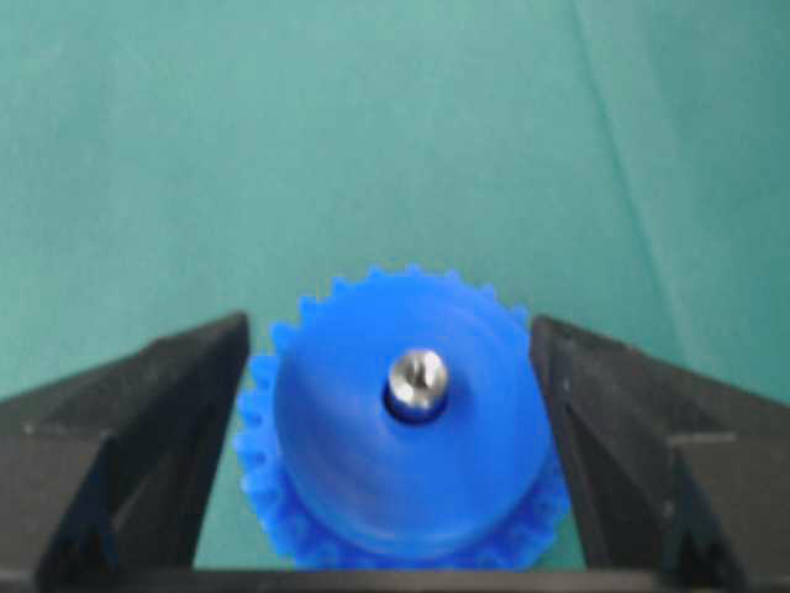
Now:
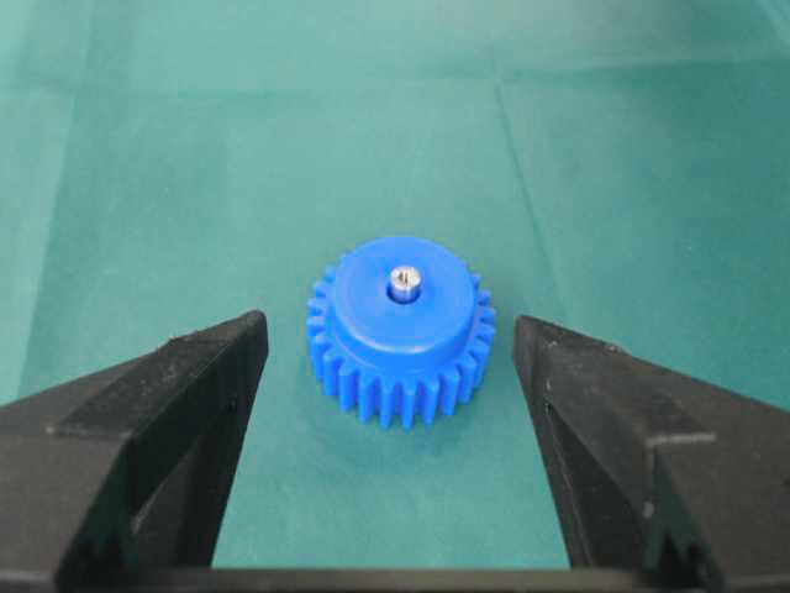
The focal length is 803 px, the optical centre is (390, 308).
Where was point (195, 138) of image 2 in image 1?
[68, 58]
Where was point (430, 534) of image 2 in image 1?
out of view
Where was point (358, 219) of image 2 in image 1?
[336, 202]
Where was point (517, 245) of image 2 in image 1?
[604, 246]
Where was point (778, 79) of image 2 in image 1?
out of view
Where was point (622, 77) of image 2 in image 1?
out of view
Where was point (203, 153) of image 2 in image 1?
[79, 85]
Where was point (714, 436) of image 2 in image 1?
on the gripper
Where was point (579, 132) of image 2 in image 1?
[696, 41]
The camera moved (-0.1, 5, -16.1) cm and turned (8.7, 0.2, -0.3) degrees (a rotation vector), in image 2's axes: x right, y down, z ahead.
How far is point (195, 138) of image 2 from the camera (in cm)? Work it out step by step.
In image 1: (68, 58)
Lens distortion: small
Corrected for the turn = (68, 58) rotated by (-8.7, -0.2, 0.3) degrees = (77, 185)
Disparity in x = 77 - 195 = -118 px
Pixels from centre = 77 - 390 = -313 px
Depth = (focal length · move right - pixels from centre · move ahead) / disparity = (803 · (-0.1) - (-313) · (-16.1)) / (-118) = (-80.3 - 5039.3) / (-118) = -5119.6 / (-118) = 43.4 cm
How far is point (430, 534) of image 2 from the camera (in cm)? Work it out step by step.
In image 1: out of view, so can't triangulate
Depth ≈ 31.1 cm
